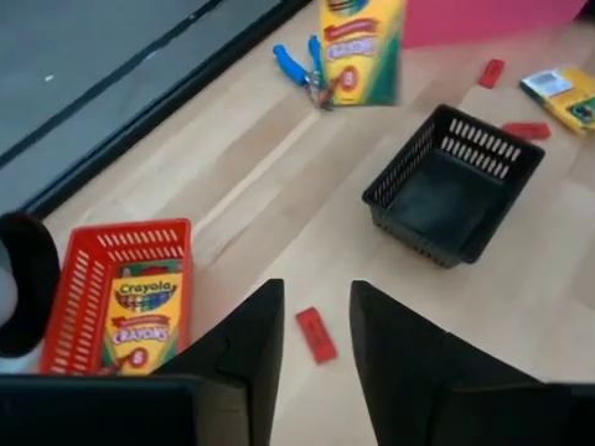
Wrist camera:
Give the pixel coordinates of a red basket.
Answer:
<84, 304>
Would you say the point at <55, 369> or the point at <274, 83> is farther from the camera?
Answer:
the point at <274, 83>
